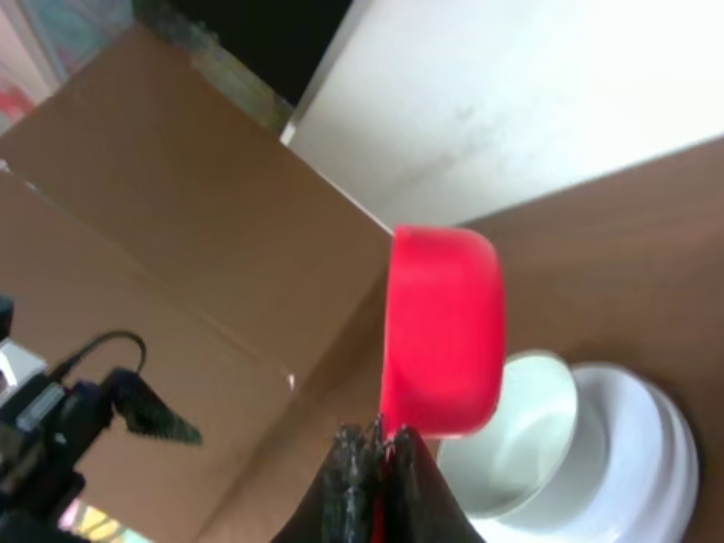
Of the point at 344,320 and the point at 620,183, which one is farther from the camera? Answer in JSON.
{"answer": "point at 344,320"}
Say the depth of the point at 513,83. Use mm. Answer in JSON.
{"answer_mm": 584}
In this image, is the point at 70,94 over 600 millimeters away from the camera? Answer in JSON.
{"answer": true}
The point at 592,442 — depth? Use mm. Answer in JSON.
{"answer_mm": 280}
